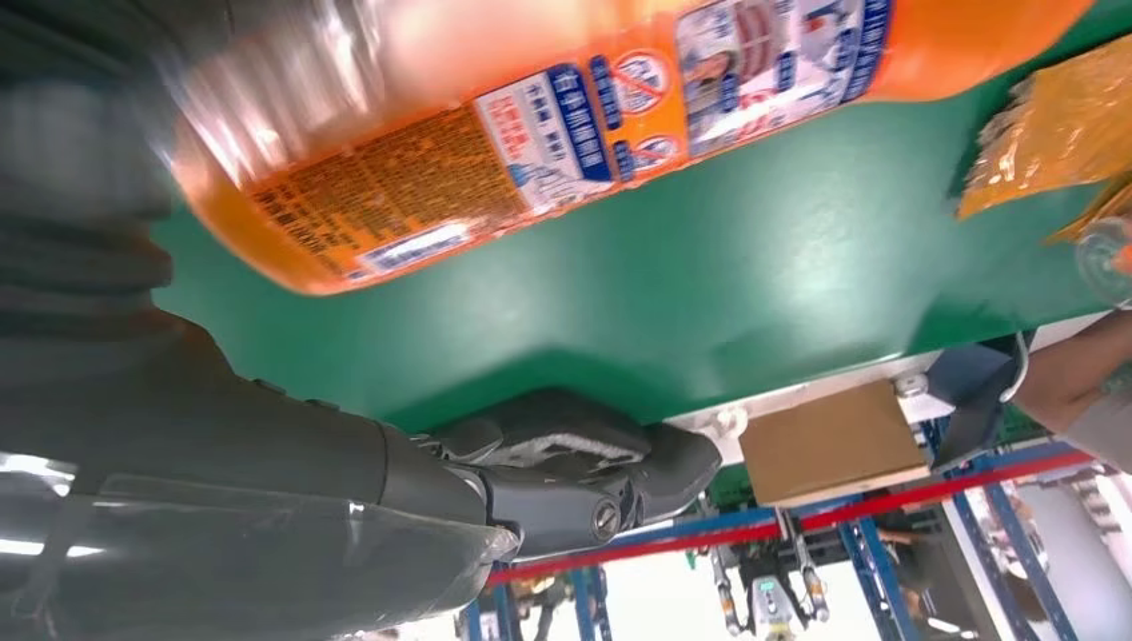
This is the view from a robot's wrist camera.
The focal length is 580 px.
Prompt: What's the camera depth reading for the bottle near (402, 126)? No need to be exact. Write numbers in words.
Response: Fourteen centimetres.

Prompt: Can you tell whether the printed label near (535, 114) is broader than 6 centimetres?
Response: No.

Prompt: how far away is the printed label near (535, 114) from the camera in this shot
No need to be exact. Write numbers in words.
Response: Fourteen centimetres.

